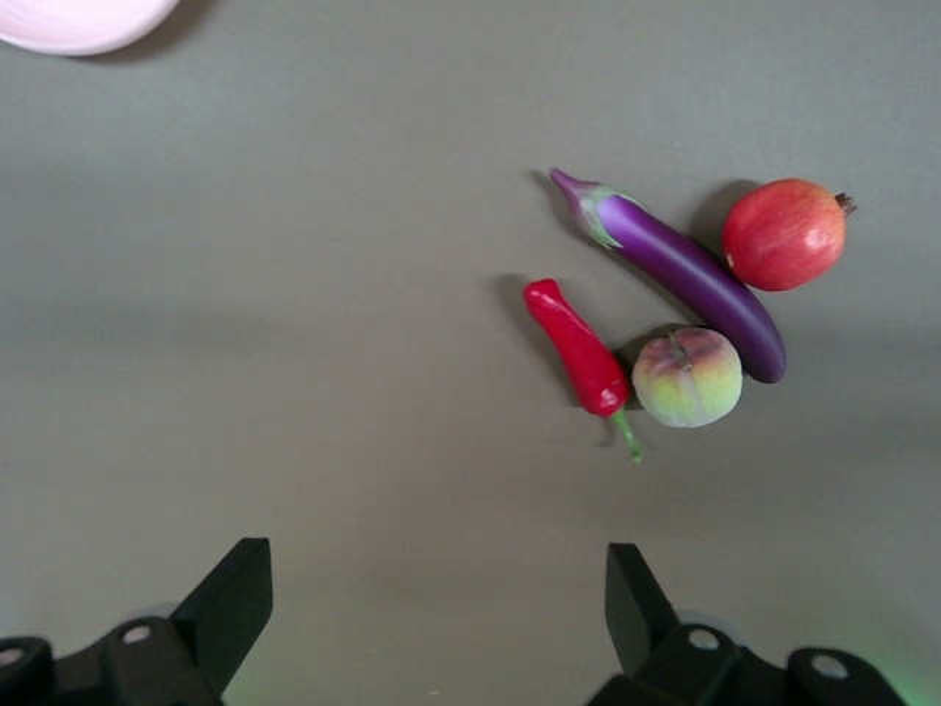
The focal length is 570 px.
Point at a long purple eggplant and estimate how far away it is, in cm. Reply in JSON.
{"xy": [609, 214], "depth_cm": 39.8}
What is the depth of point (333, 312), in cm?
44.9
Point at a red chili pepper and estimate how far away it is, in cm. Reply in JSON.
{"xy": [596, 374], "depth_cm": 43.6}
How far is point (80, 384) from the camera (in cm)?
45.8
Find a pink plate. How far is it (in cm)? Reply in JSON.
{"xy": [69, 28], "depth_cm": 35.9}
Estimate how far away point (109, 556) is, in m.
0.517
